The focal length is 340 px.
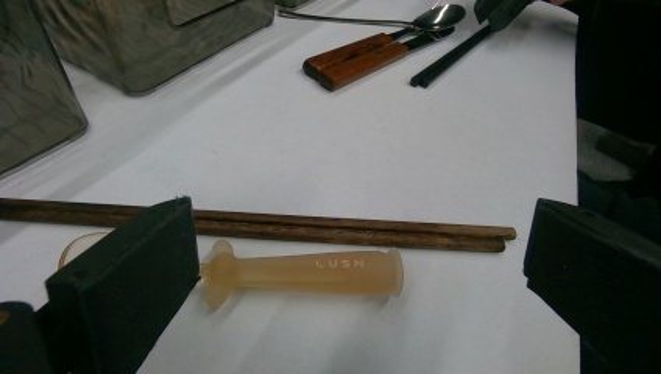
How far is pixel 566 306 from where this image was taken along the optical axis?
73mm

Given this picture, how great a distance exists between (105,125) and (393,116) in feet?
0.584

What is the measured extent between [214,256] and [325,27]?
0.245 meters

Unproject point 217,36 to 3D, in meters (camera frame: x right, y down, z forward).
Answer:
(-0.080, -0.107, 0.239)

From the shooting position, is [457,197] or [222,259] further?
[457,197]

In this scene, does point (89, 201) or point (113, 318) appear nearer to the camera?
point (113, 318)

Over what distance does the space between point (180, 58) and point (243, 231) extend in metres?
0.133

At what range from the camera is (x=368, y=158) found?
0.676 ft

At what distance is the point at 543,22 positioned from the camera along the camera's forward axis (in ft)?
1.356

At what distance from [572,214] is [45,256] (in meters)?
0.183

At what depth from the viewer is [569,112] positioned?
11.13 inches

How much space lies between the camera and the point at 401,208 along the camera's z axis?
18.6 centimetres

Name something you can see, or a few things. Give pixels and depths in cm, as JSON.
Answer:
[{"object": "pale spoon handle", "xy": [312, 270], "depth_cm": 13.8}]

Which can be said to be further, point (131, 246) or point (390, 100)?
point (390, 100)

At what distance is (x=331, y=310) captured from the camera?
0.143 meters

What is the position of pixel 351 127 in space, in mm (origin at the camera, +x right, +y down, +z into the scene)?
(14, -40, 222)

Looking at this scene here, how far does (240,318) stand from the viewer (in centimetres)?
13.5

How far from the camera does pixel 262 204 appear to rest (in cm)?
17.2
